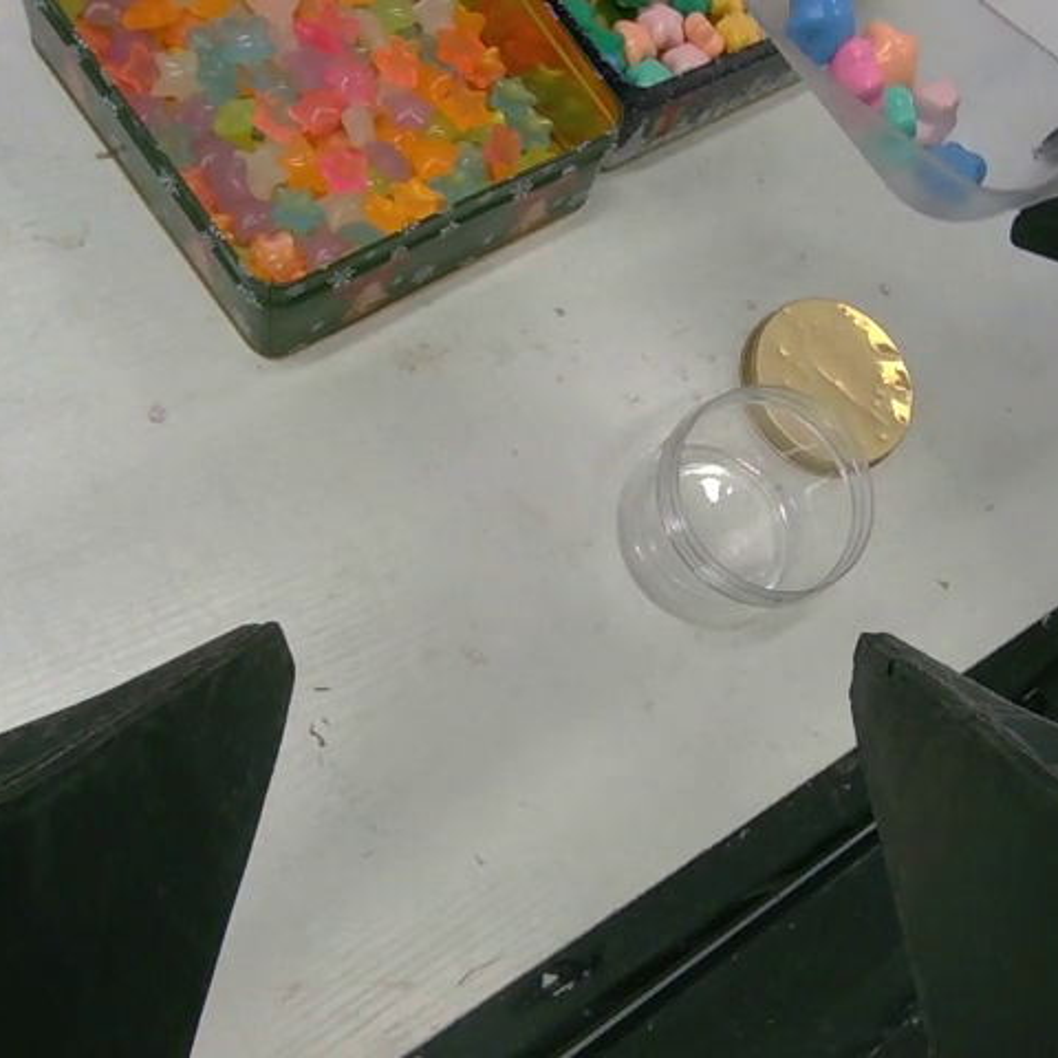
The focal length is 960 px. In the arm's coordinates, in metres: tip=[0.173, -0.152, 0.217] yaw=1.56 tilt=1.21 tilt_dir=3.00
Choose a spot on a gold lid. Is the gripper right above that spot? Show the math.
Gold lid: at (823, 351)
Going straight down, the gripper lands at: (391, 756)
Error right in the image ≈ 0.179 m
Error up in the image ≈ 0.186 m
Image right, in the arm's axes = (cos(yaw), sin(yaw)) = (cos(1.56), sin(1.56)) = (0.011, 1.000)
Image up, in the arm's axes = (-sin(yaw), cos(yaw)) = (-1.000, 0.011)
Move = error right · image right + error up · image up = 0.179 · (0.011, 1.000) + 0.186 · (-1.000, 0.011) = (-0.184, 0.181) m
Target = tip + move = (0.173, -0.152) + (-0.184, 0.181) = (-0.011, 0.029) m
Distance to move = √((-0.184)² + 0.181²) = 0.258 m
Lined up (within 0.02 m)? 0.258 ≥ 0.02, so no
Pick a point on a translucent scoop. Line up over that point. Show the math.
Translucent scoop: at (1023, 122)
Going straight down, the gripper lands at: (391, 756)
Error right in the image ≈ 0.152 m
Error up in the image ≈ 0.179 m
Image right, in the arm's axes = (cos(yaw), sin(yaw)) = (cos(1.56), sin(1.56)) = (0.011, 1.000)
Image up, in the arm's axes = (-sin(yaw), cos(yaw)) = (-1.000, 0.011)
Move = error right · image right + error up · image up = 0.152 · (0.011, 1.000) + 0.179 · (-1.000, 0.011) = (-0.177, 0.154) m
Target = tip + move = (0.173, -0.152) + (-0.177, 0.154) = (-0.004, 0.002) m
Distance to move = √((-0.177)² + 0.154²) = 0.235 m
Lined up already (within 0.02 m)? 0.235 ≥ 0.02, so no
